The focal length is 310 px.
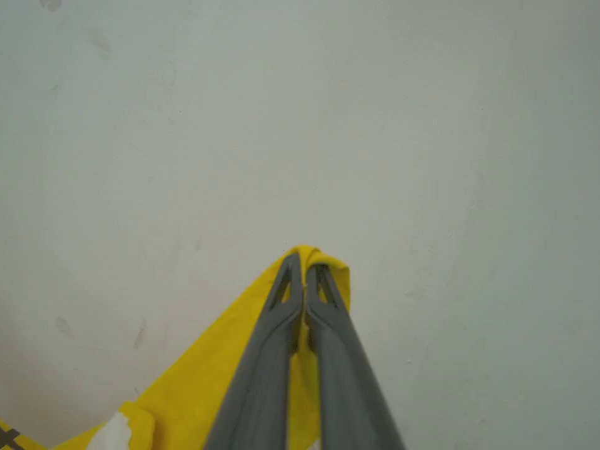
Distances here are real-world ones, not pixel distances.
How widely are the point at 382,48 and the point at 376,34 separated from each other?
0.049 feet

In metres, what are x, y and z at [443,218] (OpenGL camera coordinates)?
(0.110, 0.005, -0.235)

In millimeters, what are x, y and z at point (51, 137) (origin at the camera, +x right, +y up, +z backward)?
(-286, 101, -352)

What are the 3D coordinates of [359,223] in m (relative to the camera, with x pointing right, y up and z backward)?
(0.046, 0.001, -0.237)

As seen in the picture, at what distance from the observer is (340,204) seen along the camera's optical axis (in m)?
0.24

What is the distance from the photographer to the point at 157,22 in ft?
1.06

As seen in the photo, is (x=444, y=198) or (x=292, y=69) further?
(x=292, y=69)

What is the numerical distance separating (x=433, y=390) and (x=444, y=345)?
0.135 feet

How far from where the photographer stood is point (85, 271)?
1.147ft

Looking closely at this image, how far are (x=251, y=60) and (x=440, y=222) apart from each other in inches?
9.29

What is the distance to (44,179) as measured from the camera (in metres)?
0.35

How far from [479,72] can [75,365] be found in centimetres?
42.2

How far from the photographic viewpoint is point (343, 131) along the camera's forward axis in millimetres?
265

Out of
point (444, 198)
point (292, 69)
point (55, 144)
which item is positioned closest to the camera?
point (444, 198)

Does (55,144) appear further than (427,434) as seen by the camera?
Yes

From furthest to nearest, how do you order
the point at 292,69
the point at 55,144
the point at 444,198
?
the point at 55,144
the point at 292,69
the point at 444,198

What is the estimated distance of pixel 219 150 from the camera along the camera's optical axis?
1.038 feet

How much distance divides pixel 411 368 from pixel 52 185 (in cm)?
42.3

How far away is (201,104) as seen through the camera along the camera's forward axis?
12.43 inches

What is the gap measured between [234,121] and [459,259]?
0.24 m

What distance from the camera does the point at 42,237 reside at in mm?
358

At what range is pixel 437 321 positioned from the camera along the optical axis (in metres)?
0.24

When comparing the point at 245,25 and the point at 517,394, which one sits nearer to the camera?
the point at 517,394
